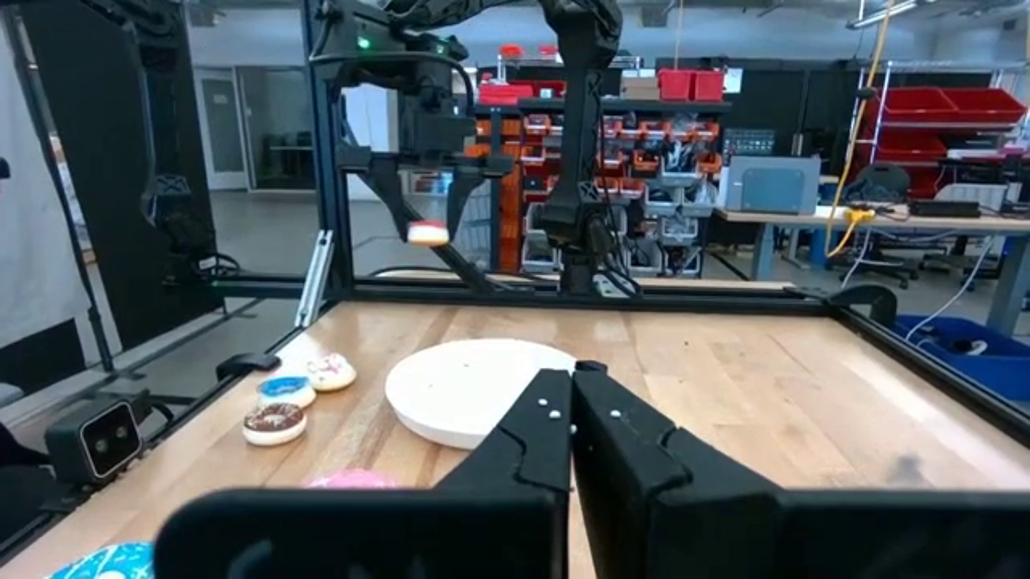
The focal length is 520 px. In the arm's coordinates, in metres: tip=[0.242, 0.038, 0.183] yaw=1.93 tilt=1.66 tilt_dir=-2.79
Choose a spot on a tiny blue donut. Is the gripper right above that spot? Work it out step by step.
Tiny blue donut: pixel (131, 554)
Going straight down, the gripper lands: below the picture
Gap right in the picture ≈ -0.219 m
Gap up in the picture ≈ 0.129 m
Picture right, in the arm's axes = (cos(yaw), sin(yaw)) = (cos(1.93), sin(1.93)) = (-0.352, 0.936)
Picture up, in the arm's axes = (-sin(yaw), cos(yaw)) = (-0.936, -0.352)
Move = gap right × picture right + gap up × picture up = -0.219 × (-0.352, 0.936) + 0.129 × (-0.936, -0.352) = (-0.044, -0.250) m
Goal = tip + move = (0.242, 0.038) + (-0.044, -0.250) = (0.198, -0.212) m
Length of the move = √((-0.044)² + (-0.250)²) = 0.254 m
Lined up (within 0.02 m)? 0.254 ≥ 0.02, so no
